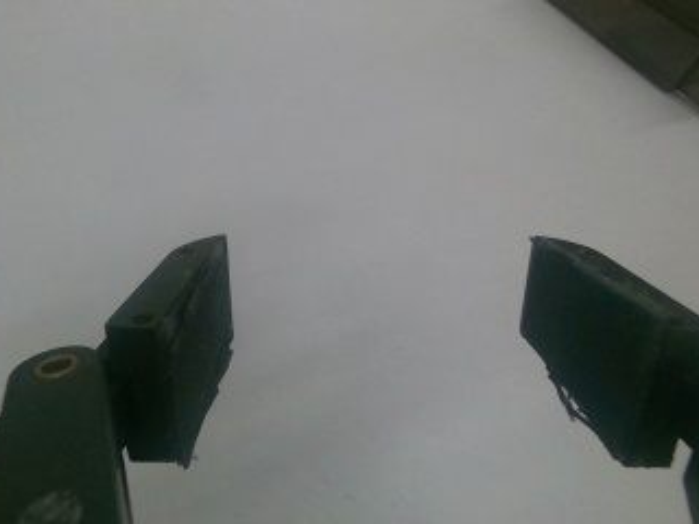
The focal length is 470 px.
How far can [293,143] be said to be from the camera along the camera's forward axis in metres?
0.220

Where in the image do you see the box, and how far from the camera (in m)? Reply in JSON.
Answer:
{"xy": [695, 55], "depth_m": 0.290}

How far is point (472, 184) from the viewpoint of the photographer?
22.6 centimetres

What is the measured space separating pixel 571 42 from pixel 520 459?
0.301m

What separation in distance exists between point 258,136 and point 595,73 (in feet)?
0.766

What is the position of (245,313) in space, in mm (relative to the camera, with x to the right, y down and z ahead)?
(-37, 18, 165)

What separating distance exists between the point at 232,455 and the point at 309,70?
0.202 meters

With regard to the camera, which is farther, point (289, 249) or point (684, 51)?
point (684, 51)

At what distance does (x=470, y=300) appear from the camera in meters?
0.187

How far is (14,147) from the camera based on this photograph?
0.615ft

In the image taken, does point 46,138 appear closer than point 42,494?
No

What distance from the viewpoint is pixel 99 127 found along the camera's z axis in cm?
20.3

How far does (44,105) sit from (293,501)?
0.646 ft

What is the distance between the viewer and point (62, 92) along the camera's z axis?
8.33 inches

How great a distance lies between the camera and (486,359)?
173 mm

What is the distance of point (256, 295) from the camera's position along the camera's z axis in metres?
0.170

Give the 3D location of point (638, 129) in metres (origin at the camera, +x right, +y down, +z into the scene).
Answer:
(0.169, -0.077, 0.282)

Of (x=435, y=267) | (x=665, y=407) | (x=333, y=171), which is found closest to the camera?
(x=665, y=407)
